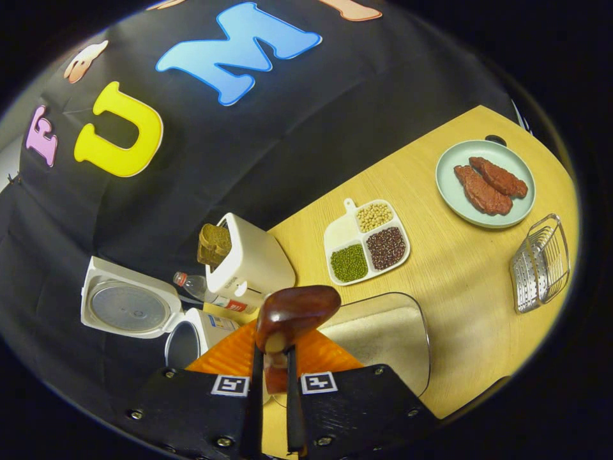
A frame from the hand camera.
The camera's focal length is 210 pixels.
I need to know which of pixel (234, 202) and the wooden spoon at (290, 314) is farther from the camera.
It would be pixel (234, 202).
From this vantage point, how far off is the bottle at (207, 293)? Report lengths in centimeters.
Somewhere near 36.6 cm.
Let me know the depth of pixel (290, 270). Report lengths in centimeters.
Estimated at 40.8 cm.
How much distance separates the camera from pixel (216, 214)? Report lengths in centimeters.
About 60.6 cm.
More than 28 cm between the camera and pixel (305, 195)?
Yes.
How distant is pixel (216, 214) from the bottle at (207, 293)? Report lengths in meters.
Roughly 0.328 m in a straight line.
